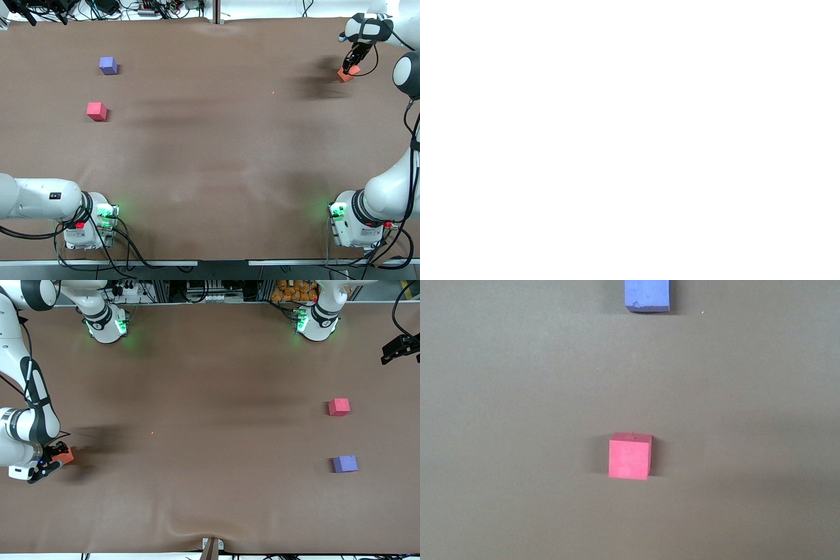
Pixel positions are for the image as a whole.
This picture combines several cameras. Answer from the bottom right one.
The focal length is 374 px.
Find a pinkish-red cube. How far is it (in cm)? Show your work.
Pixel: (630, 456)
Endpoints: (608, 456), (651, 456)
Size in the image = 651 − 608 = 43 px
True size ≈ 6.4 cm
Distance from the camera = focal length × true size / size in the image = 374 × 6.4 / 43 = 55.7 cm
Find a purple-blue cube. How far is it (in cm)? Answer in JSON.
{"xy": [646, 286], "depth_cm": 50.6}
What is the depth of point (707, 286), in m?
0.56
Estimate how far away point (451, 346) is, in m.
0.59
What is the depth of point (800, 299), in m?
0.56
